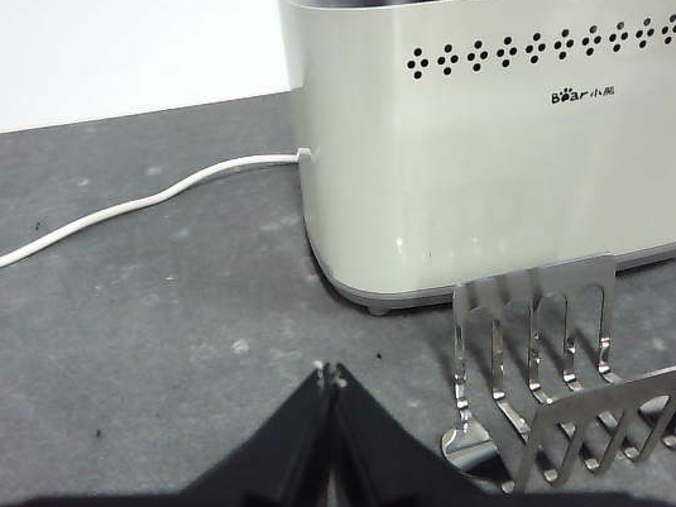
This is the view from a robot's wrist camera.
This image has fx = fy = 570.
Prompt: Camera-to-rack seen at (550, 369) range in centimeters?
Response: 29.1 cm, roughly.

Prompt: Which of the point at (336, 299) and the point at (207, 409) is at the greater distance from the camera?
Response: The point at (336, 299) is more distant.

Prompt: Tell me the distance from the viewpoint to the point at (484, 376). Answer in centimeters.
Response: I'd say 29.0 cm.

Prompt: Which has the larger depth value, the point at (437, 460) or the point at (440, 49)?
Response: The point at (440, 49) is more distant.

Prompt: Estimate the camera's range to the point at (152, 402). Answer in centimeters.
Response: That's 29.6 cm.

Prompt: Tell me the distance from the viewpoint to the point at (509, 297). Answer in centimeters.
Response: Around 26.1 cm.

